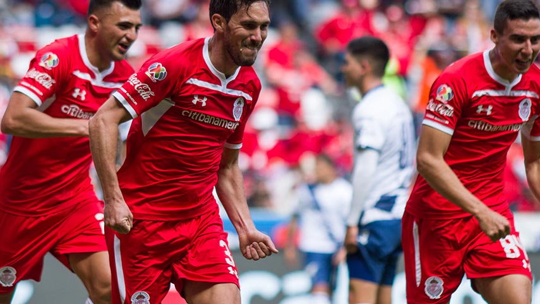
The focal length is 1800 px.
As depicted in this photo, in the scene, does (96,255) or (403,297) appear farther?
(403,297)

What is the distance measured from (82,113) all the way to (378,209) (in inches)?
126

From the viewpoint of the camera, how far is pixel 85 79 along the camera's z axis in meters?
12.6

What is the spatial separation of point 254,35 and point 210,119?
2.20ft

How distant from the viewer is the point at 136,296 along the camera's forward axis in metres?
10.9

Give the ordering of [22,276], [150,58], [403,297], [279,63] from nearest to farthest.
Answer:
[150,58], [22,276], [403,297], [279,63]

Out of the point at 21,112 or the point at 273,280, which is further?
the point at 273,280

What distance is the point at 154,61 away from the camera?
1066cm

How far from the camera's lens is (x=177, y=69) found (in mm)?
10606

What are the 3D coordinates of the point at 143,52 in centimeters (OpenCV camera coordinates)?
(-224, -177, 3183)

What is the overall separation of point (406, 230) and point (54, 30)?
2135cm

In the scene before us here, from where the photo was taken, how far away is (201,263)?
10890 millimetres

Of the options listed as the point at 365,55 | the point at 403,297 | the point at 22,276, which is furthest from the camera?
the point at 403,297

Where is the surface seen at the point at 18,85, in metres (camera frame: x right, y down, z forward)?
(-1.72, -0.45, 12.26)

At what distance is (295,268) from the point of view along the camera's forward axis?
20270mm

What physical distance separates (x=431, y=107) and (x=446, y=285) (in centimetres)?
122

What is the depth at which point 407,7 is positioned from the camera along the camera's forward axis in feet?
120

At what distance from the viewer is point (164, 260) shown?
431 inches

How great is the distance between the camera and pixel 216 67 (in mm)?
10826

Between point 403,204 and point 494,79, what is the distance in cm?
344

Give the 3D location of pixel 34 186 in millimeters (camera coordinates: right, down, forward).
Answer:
(-1673, 247, 12750)

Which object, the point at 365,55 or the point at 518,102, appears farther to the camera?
the point at 365,55

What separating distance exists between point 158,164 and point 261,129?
19757 millimetres
